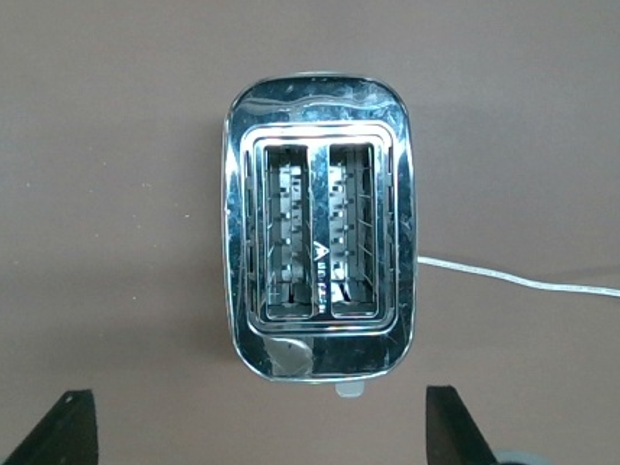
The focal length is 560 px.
Question: depth of the toaster located at <320, 228>
Use millimetres. Reply in plain English.
Answer: Somewhere near 455 mm.

Question: How far is pixel <310, 218> from the toaster located at <320, 228> (millimetres)? Reply in plain English.
Answer: approx 16 mm

Question: Pixel <402, 221> is how far from pixel <201, 162> (millimetres)? Reply in plain English.
Answer: Roughly 267 mm in a straight line.

Question: How far from the camera would you say pixel <54, 442> is (millimetres)? Reply in plain English.
Answer: Its depth is about 127 mm.

Question: What distance separates pixel <126, 269> from the camera (millimetres)? Reply in plain English.
Answer: It's 628 mm away.

Question: Find the depth of pixel <201, 162>. Use millimetres. Reply in plain English.
Answer: It's 619 mm away.

